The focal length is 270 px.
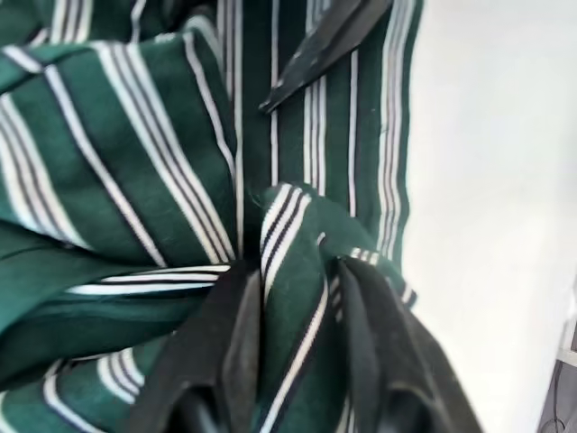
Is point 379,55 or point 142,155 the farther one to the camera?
point 379,55

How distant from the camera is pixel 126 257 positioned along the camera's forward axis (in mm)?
86

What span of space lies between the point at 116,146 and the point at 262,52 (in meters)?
0.067

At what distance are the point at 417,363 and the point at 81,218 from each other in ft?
0.316

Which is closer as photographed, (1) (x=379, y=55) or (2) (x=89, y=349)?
(2) (x=89, y=349)

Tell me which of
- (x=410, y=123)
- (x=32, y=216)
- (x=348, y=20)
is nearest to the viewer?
(x=32, y=216)

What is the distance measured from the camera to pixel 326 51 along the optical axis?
10.6cm

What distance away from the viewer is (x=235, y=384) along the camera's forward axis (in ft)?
0.199

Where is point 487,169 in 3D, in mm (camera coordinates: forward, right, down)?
(160, 112, -39)

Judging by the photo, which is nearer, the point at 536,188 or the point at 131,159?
the point at 131,159

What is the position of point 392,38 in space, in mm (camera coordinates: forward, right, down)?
(127, 45, -91)

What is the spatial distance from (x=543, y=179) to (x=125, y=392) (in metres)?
0.237

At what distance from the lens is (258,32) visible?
106 millimetres

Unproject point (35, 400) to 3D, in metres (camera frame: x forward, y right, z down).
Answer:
(0.074, -0.072, 0.046)

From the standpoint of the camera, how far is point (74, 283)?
0.244ft

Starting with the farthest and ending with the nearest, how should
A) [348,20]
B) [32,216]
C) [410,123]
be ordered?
1. [410,123]
2. [348,20]
3. [32,216]

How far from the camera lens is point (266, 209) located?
8.9 cm

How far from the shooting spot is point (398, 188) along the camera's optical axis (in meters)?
0.139

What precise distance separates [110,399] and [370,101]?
5.81 inches

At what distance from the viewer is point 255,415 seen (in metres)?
0.078

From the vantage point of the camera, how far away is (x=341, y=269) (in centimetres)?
8.6
